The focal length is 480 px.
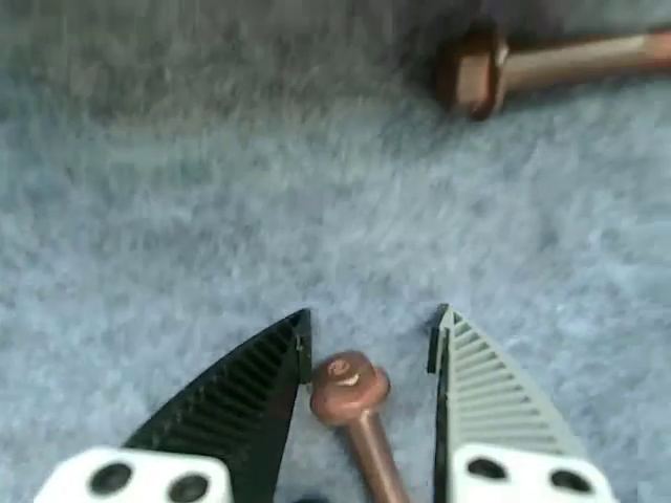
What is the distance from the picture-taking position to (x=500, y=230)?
0.120 metres

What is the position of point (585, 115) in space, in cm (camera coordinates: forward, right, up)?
(11.5, 6.2, 3.1)

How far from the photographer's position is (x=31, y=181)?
0.343ft

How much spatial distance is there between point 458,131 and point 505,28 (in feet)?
0.081

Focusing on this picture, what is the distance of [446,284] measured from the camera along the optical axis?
12.1cm

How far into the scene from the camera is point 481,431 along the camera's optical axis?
0.082 metres

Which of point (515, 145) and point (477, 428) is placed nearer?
point (477, 428)

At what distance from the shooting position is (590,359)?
131 mm

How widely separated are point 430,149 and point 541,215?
0.034 metres

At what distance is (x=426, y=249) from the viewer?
0.389 feet

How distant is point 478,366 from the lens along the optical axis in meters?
0.101

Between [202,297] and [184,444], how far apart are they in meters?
0.041

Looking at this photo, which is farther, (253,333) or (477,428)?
(253,333)

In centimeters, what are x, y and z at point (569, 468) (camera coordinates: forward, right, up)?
(7.3, 3.7, -3.4)

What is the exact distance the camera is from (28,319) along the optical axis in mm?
111

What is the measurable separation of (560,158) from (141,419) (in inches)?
4.80

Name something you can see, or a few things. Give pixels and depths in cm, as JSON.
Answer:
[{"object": "copper bolt", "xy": [349, 384], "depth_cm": 11.6}]
